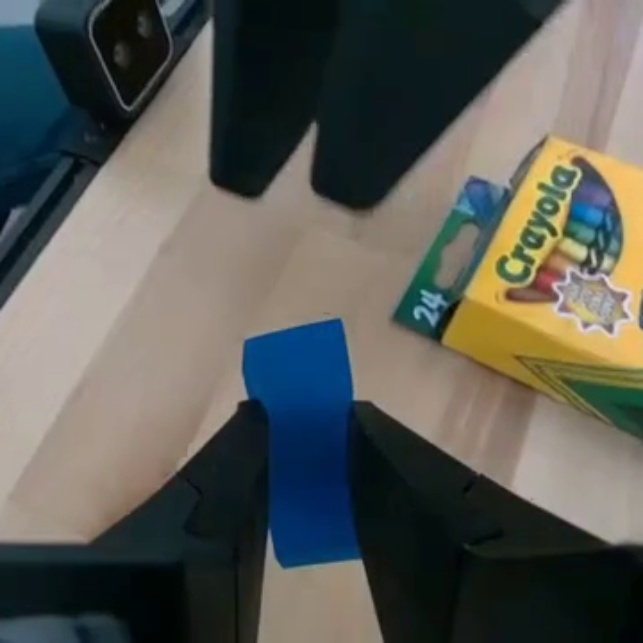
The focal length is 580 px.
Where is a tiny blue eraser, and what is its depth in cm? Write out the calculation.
Position in the image: (299, 368)
Endpoints: (290, 329), (328, 561)
Apparent span = sqrt((328 - 290)**2 + (561 - 329)**2) = 235 px
Physical span ~ 4.6 cm
Depth = focal length * physical span / apparent span = 580 * 4.6 / 235 = 11.4 cm
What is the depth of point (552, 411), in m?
0.18
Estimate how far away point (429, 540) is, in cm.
6.6
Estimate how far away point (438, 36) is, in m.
0.08
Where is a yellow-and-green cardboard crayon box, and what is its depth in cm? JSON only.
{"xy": [631, 295], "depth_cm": 16.3}
